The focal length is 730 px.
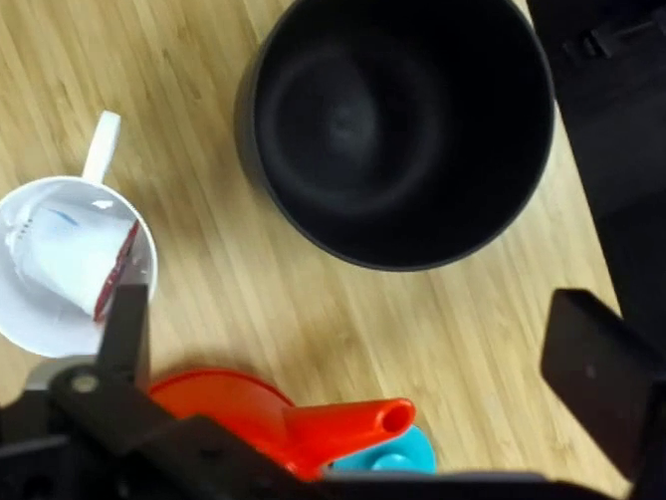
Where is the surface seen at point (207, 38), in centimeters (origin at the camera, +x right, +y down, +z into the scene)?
(-6.3, -10.7, 36.2)

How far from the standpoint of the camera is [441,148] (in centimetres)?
38.8

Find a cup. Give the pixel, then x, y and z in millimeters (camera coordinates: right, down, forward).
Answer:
(62, 249), at (-118, 0, 307)

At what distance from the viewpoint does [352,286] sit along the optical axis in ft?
1.31

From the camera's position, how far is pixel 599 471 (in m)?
0.46

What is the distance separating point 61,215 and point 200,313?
9.9 centimetres

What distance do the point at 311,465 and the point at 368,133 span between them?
0.17 metres

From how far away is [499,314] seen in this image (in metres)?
0.42

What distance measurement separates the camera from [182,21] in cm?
35.7

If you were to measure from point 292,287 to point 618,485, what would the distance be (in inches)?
8.97

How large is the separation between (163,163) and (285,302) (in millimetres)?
98

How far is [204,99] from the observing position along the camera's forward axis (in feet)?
1.20

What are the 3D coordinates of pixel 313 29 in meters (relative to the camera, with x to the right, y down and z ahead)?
(-0.010, -0.110, 0.362)

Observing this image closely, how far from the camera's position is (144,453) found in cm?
9.0

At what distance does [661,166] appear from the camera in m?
1.48

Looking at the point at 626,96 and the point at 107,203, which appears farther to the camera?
the point at 626,96

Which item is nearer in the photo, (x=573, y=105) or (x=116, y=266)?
(x=116, y=266)

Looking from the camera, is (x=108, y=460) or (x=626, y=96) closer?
(x=108, y=460)
